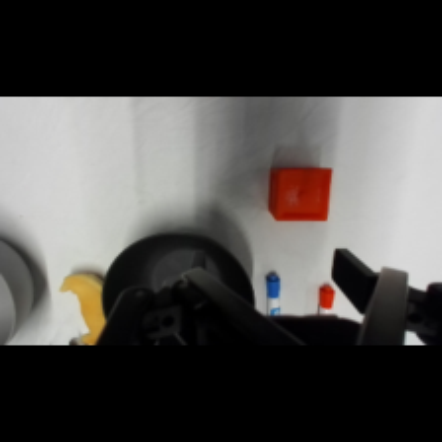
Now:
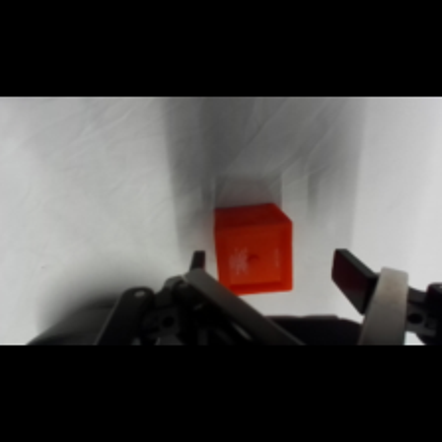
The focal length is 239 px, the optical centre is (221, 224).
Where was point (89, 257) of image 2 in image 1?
[175, 196]
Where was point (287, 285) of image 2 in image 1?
[323, 216]
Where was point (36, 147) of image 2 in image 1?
[155, 112]
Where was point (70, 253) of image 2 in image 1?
[161, 191]
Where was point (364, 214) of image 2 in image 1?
[379, 182]
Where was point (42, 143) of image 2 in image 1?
[160, 109]
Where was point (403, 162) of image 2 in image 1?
[410, 146]
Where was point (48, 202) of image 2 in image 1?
[155, 151]
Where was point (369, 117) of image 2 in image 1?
[387, 111]
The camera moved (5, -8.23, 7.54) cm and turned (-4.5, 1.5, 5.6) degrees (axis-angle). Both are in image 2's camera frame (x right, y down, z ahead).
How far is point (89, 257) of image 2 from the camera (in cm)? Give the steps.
Match in image 1: (175, 196)
Lens distortion: small
Corrected for the turn = (175, 196) rotated by (4.5, -1.5, -5.6) degrees = (164, 182)
Shift in x = 164 - 89 = 75 px
Pixels from centre = 164 - 221 = -57 px
Depth = (focal length * move right - pixels from centre * move ahead) / shift = (239 * 5 - (-57) * 7.54) / 75 = (1195 - (-429.78)) / 75 = 1624.78 / 75 = 21.7 cm
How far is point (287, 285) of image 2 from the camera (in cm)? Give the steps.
Match in image 1: (323, 216)
Lens distortion: small
Corrected for the turn = (323, 216) rotated by (4.5, -1.5, -5.6) degrees = (314, 188)
Shift in y = 188 - 285 = -97 px
Pixels from centre = 188 - 224 = -36 px
Depth = (focal length * move down - pixels from centre * move ahead) / shift = (239 * (-8.23) - (-36) * 7.54) / (-97) = (-1966.97 - (-271.44)) / (-97) = -1695.53 / (-97) = 17.5 cm
